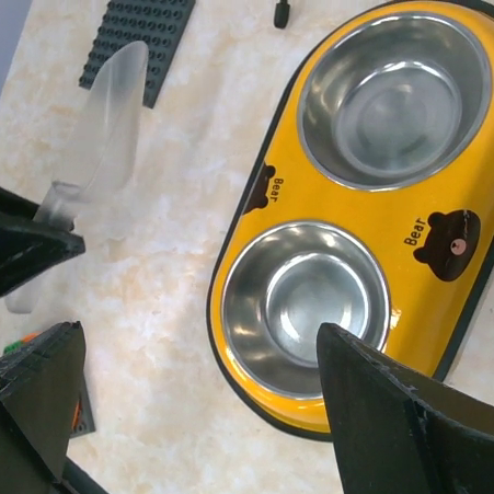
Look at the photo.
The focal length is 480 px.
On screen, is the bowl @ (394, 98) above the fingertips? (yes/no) yes
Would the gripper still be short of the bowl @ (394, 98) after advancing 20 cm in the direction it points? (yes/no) yes
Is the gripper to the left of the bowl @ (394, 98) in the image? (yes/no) yes
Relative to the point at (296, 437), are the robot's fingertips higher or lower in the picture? higher
